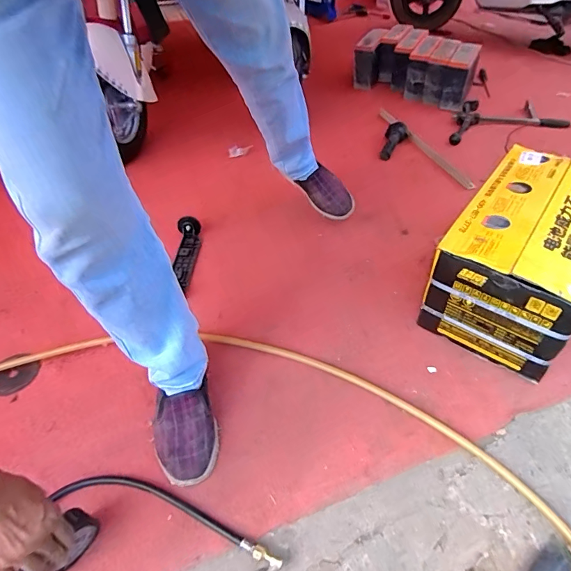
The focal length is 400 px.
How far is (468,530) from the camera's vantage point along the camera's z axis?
1.910ft

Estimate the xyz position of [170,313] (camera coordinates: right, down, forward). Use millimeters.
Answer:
(-154, 38, 568)

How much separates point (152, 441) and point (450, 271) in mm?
577

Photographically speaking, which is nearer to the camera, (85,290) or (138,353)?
(85,290)

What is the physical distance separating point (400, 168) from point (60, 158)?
3.810ft

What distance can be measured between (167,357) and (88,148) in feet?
1.051

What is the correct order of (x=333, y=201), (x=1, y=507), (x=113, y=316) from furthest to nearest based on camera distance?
(x=333, y=201) → (x=113, y=316) → (x=1, y=507)

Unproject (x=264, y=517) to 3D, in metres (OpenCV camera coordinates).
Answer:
(-0.028, 0.340, 0.601)

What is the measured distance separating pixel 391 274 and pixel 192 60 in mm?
1042

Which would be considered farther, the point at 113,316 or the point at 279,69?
the point at 279,69

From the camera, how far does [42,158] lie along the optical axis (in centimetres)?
37.0

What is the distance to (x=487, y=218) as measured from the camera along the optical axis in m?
0.701

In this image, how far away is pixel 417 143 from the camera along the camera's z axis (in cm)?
134.5

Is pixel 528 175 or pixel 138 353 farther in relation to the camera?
pixel 528 175

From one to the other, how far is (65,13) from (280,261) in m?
0.664

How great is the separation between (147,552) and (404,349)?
0.527 metres

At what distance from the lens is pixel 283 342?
31.75 inches

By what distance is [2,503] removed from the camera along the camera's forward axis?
41.0 cm

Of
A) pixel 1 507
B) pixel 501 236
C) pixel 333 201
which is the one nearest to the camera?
pixel 1 507

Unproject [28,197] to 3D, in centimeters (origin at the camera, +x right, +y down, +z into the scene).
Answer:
(-23.1, -8.0, 38.6)

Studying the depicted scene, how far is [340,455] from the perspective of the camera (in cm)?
65.6

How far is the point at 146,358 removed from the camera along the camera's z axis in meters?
0.626

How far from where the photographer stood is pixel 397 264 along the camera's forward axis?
951 mm
